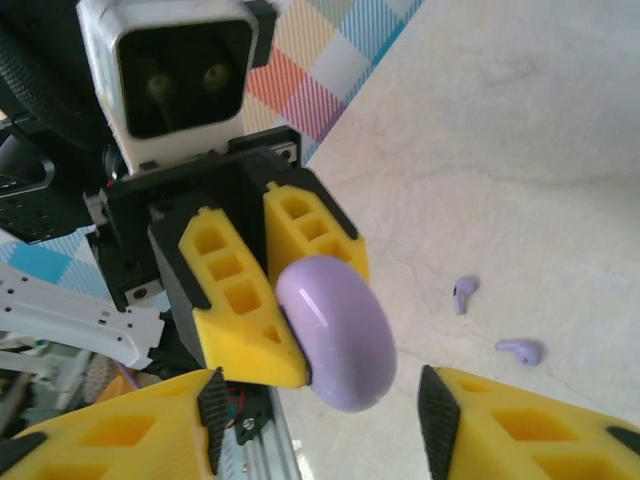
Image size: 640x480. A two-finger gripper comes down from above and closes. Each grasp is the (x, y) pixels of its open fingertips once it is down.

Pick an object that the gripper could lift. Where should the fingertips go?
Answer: [[504, 374], [552, 334]]

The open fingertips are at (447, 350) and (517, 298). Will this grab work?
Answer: No

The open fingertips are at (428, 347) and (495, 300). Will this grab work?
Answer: No

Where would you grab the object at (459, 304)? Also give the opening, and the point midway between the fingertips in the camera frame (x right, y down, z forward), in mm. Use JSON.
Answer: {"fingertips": [[448, 289], [478, 303]], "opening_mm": 35, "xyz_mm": [129, 48, 343]}

